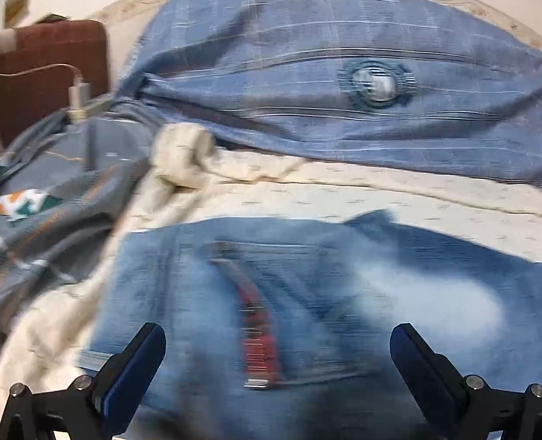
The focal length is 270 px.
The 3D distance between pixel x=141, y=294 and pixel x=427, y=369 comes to 17.7 cm.
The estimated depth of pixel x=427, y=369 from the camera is 6.6 cm.
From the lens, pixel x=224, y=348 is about 14.2 cm away.
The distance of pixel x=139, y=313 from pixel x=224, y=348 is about 6.5 cm.
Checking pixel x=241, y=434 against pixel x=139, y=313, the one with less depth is pixel x=241, y=434.
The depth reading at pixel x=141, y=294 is 16.9 cm.
